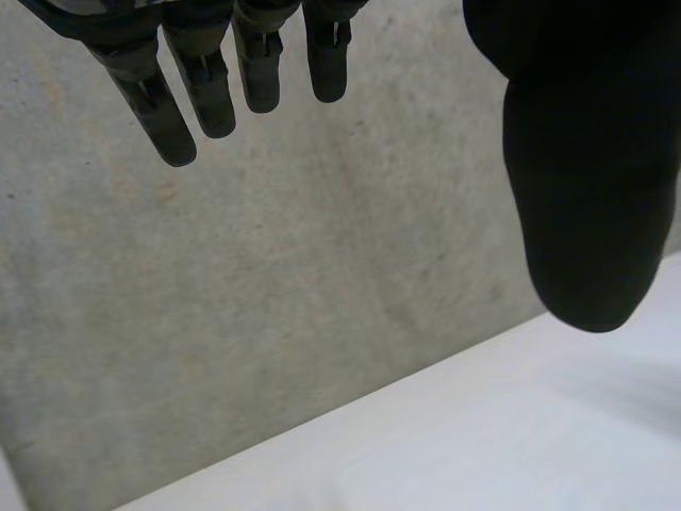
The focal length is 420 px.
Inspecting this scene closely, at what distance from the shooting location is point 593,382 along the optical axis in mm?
478

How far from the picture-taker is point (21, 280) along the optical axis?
0.580m

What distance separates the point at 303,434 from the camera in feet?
2.040

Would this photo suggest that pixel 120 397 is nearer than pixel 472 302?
Yes

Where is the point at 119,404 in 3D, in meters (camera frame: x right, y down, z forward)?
(-0.325, 0.212, 0.607)

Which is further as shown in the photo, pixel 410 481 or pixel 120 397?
pixel 120 397

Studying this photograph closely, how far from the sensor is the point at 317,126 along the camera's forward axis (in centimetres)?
67.5

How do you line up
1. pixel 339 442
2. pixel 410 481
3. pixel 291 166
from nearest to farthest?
pixel 410 481, pixel 339 442, pixel 291 166

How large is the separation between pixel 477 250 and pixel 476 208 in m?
0.075

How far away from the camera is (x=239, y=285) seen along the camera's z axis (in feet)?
2.120

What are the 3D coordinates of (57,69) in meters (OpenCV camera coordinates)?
(-0.405, -0.271, 0.591)

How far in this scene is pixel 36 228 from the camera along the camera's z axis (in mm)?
584

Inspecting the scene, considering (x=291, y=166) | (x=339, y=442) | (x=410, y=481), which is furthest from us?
(x=291, y=166)

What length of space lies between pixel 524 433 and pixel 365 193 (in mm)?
418

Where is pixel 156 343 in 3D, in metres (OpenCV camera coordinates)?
(-0.275, 0.125, 0.619)

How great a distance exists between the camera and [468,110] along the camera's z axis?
0.735m

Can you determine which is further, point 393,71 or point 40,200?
point 393,71

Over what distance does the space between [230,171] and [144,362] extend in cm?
31.3

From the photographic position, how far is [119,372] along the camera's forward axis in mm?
607

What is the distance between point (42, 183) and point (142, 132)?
0.155m

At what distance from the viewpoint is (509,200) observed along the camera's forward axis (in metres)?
0.751

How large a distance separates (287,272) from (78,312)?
1.005 feet

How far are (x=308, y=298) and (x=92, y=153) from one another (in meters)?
0.382
